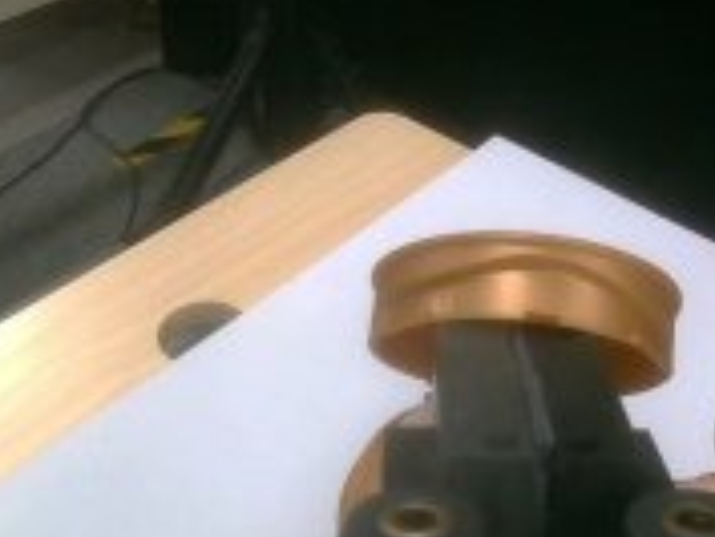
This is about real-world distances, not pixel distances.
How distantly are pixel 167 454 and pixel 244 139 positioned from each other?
1363 millimetres

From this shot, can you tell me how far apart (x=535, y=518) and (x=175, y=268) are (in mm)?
465

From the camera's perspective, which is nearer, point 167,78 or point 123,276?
point 123,276

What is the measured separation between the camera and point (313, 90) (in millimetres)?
1599

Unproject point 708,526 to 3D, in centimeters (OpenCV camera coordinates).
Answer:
(2.9, 2.1, 7.0)

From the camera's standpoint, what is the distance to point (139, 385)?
0.429 meters

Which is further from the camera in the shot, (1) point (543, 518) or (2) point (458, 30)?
(2) point (458, 30)

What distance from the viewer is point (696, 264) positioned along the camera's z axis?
51.7 cm

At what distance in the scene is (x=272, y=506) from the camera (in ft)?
1.248

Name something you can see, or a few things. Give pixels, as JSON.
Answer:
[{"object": "copper cap", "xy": [527, 308]}]

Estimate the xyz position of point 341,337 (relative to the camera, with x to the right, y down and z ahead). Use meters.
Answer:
(-0.008, 0.037, 0.461)

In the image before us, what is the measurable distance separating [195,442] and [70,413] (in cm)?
7.8

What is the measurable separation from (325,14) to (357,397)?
1148 mm

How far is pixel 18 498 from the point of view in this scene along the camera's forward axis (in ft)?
1.242

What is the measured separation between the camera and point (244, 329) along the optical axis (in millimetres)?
461

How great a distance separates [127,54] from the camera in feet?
6.749

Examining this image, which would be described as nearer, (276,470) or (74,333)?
(276,470)

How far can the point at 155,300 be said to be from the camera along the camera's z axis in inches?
19.93
